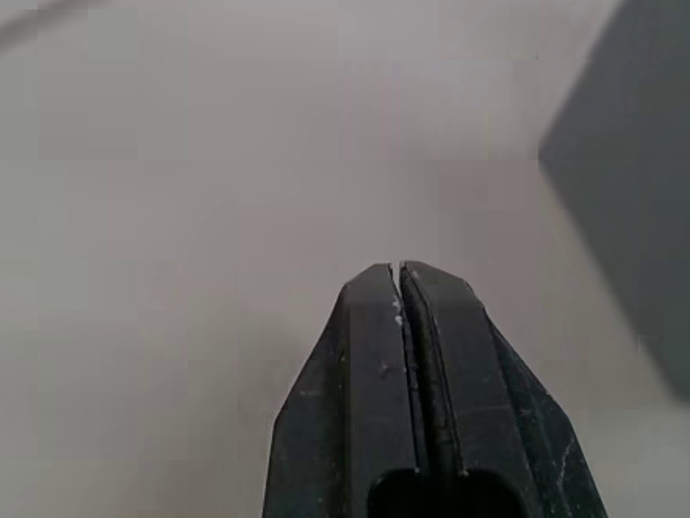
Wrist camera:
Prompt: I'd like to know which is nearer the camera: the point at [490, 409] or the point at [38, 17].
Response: point at [490, 409]

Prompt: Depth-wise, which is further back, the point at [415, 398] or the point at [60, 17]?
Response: point at [60, 17]

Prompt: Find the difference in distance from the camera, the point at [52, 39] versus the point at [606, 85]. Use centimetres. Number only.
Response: 2.3

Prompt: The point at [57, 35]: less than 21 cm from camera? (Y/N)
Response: Y

